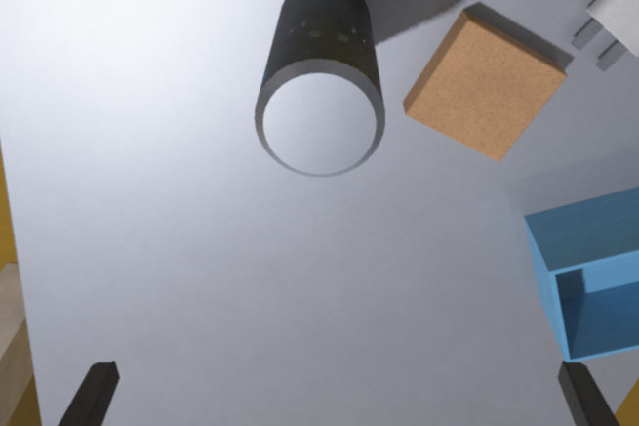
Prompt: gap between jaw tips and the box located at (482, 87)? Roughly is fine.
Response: 257 millimetres away.

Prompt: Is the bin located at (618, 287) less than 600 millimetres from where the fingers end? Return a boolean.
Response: True

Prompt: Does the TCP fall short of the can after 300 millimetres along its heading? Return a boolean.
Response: False

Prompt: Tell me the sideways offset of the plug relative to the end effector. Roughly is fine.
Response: About 165 millimetres to the right.

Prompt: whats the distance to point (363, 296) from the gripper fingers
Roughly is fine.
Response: 345 millimetres from the fingertips.

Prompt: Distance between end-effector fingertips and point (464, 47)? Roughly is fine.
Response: About 250 millimetres.

